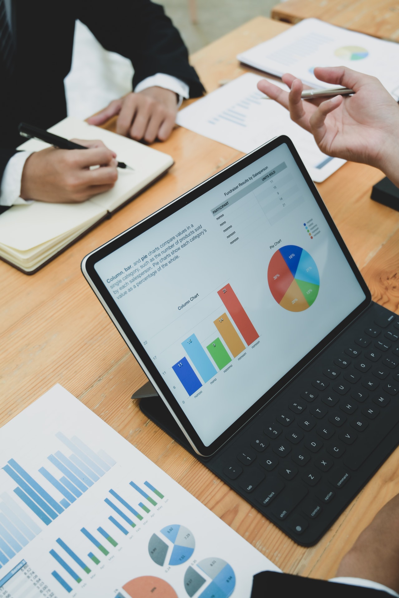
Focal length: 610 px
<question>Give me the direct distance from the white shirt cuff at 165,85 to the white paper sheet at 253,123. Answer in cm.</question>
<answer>14.5 centimetres</answer>
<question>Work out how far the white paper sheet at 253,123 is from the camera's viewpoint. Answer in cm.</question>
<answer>85.6 centimetres</answer>
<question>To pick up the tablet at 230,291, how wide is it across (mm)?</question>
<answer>247 millimetres</answer>
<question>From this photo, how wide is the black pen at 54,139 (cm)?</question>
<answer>1.0 centimetres</answer>
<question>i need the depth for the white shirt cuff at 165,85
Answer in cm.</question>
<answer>89.1 centimetres</answer>
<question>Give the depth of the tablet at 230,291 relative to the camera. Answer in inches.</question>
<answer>21.6 inches</answer>
